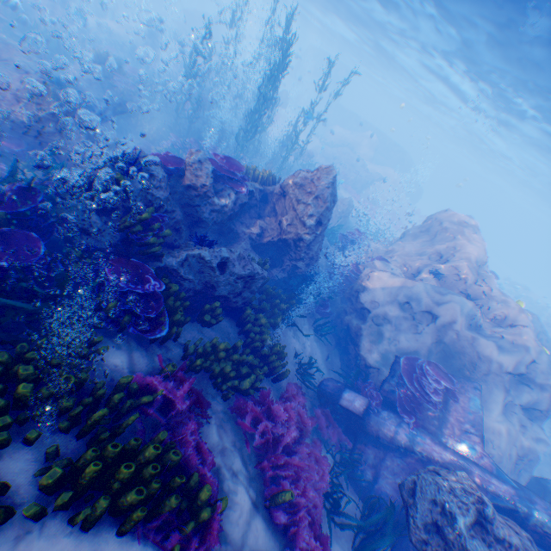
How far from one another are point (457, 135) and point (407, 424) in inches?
2138

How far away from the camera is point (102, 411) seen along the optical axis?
3395mm

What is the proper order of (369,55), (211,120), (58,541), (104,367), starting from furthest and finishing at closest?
1. (369,55)
2. (211,120)
3. (104,367)
4. (58,541)

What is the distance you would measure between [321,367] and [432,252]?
8285mm

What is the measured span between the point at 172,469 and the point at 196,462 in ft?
1.63

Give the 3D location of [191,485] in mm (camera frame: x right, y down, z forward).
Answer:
(-1121, 2812, 3680)

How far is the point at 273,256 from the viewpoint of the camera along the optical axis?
10391 millimetres

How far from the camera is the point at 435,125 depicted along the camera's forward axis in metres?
51.8

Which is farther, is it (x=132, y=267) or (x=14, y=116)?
(x=14, y=116)

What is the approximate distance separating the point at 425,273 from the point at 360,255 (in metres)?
3.46

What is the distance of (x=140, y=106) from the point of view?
1639 centimetres

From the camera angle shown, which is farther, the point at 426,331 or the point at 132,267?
the point at 426,331

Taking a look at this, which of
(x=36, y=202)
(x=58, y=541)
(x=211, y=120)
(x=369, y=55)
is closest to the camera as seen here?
(x=58, y=541)

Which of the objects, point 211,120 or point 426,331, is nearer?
point 426,331

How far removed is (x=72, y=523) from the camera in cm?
293

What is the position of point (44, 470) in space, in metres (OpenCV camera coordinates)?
(-2.61, 2.20, 3.11)

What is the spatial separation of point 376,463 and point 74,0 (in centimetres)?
4050

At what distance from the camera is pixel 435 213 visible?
1595cm

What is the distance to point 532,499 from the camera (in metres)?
6.40

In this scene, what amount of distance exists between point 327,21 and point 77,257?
145 feet

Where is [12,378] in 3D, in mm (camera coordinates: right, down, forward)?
(-3207, 1255, 3359)

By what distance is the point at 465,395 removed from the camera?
829 cm

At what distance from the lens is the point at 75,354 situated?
13.9 ft
